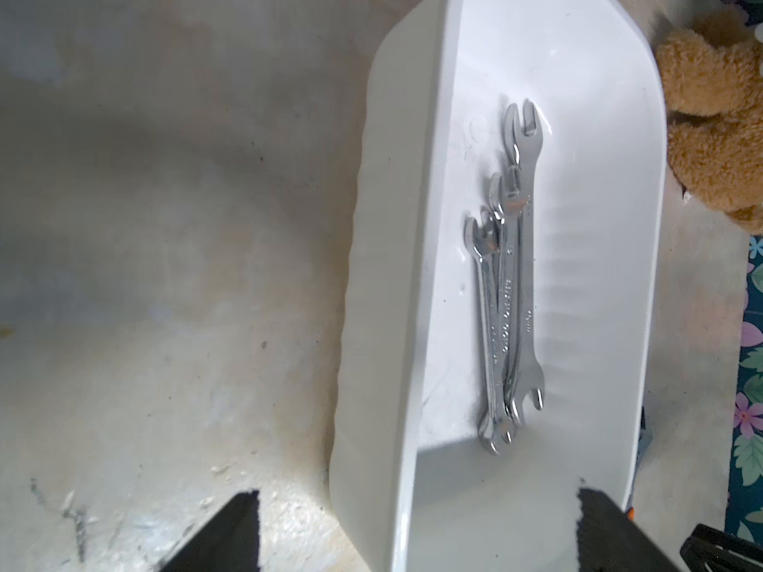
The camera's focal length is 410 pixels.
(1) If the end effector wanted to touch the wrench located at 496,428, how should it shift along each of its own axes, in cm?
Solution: 3.6 cm right, 8.7 cm down and 10.7 cm forward
